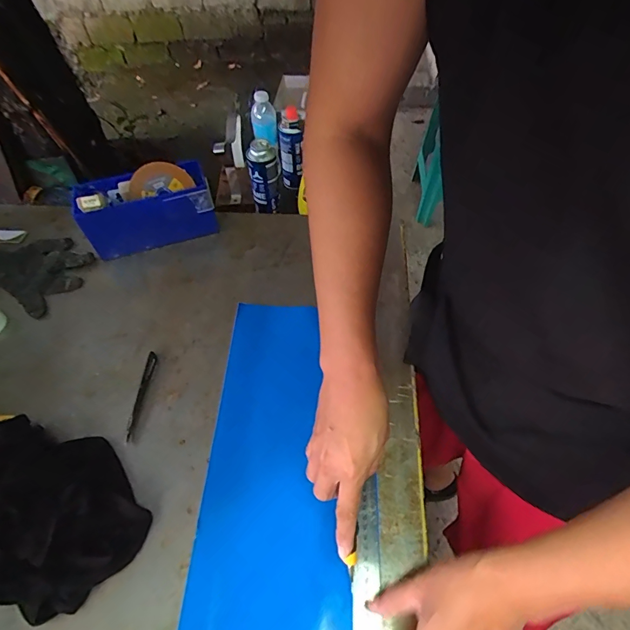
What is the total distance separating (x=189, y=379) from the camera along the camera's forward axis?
22.28 inches

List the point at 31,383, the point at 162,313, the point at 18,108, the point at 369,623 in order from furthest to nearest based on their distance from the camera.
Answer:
1. the point at 18,108
2. the point at 162,313
3. the point at 31,383
4. the point at 369,623

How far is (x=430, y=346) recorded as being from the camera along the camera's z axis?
52.7 centimetres

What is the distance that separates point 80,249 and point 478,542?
0.764 metres

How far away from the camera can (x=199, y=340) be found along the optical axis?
0.608 m

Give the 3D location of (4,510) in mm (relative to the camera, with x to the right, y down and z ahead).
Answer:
(-322, 202, 421)

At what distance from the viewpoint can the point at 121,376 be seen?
0.580 metres

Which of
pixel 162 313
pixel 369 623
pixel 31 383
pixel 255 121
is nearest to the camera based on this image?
pixel 369 623

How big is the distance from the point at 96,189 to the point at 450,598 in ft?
2.366

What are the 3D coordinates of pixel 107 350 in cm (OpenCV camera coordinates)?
(-30.5, 5.3, 60.0)

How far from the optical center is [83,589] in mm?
418

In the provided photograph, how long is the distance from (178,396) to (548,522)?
475mm

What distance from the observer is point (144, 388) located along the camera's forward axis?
1.832 feet

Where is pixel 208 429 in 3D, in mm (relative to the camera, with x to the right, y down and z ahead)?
(-138, 147, 524)

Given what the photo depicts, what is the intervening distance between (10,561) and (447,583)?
1.371ft

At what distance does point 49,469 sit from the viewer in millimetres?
468

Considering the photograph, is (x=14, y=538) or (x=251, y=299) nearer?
(x=14, y=538)

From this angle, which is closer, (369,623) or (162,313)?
(369,623)

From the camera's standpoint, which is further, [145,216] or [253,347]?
[145,216]

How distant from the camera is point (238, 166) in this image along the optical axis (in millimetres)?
1094

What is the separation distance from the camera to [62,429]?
1.715 ft

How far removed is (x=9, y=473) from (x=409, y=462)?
1.511 feet

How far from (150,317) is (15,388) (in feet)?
0.644
